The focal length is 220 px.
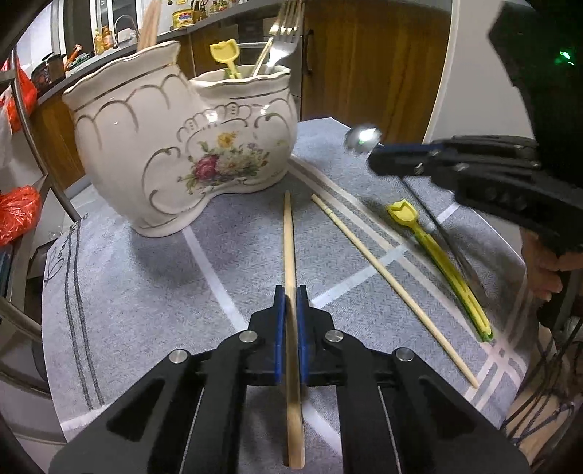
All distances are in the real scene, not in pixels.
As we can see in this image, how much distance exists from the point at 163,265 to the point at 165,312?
0.037m

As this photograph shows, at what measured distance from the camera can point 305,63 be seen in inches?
19.47

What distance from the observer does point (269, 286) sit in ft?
0.444

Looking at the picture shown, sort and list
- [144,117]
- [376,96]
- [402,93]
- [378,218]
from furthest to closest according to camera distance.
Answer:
[376,96] → [402,93] → [378,218] → [144,117]

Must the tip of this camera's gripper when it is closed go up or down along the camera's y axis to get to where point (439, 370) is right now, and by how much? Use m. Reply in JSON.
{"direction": "down", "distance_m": 0.045}

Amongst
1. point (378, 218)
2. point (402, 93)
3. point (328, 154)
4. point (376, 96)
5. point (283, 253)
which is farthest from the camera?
point (376, 96)

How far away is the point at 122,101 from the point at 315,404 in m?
0.186

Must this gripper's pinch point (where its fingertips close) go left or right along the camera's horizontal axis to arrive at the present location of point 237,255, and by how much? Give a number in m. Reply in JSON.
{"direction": "left", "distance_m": 0.035}

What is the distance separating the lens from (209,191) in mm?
169

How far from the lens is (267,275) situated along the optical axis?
141mm

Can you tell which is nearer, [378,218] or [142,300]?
[142,300]

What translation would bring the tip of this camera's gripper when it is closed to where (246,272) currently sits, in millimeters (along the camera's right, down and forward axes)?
(-27, -13, 11)

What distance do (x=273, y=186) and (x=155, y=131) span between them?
0.379 ft

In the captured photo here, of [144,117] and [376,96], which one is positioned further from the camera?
[376,96]

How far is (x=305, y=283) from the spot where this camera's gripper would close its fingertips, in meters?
0.014

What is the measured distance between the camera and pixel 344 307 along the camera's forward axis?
0.127m

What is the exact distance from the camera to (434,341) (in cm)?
10.9

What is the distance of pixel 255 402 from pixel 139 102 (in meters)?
0.168

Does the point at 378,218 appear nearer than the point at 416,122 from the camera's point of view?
Yes

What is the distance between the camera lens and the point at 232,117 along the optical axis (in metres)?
0.128

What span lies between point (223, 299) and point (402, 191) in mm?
184

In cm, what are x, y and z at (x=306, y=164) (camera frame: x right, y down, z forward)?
(1.7, -7.5, 21.7)

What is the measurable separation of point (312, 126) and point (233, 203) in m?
0.169

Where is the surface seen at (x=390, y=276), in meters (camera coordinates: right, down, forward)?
(0.067, 0.025, 0.137)

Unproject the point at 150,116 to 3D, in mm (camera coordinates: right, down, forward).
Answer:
(-75, -66, 90)

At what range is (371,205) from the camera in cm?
18.2

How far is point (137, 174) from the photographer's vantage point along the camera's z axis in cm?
10.4
